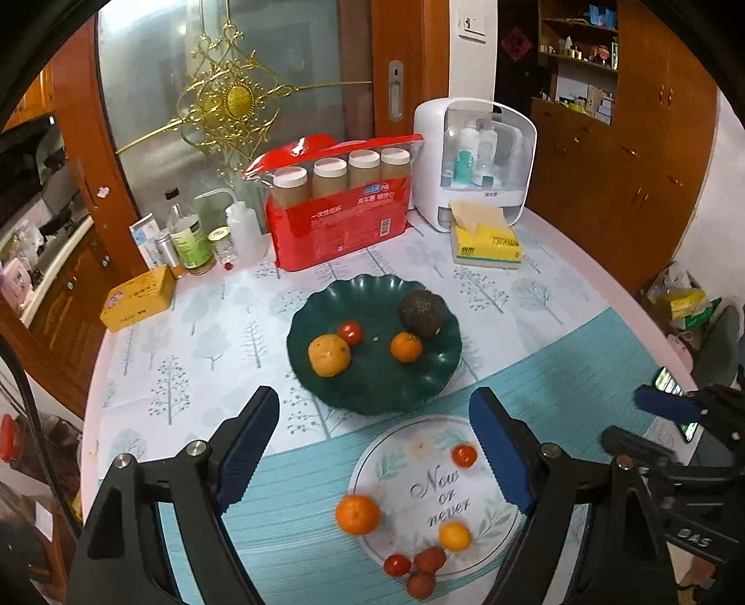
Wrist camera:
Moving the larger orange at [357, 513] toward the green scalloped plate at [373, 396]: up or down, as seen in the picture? up
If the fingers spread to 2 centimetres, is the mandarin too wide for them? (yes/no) yes
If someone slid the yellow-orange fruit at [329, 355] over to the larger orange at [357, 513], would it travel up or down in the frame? down
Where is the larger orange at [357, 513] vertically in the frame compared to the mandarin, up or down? down
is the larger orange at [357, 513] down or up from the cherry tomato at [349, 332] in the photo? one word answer down
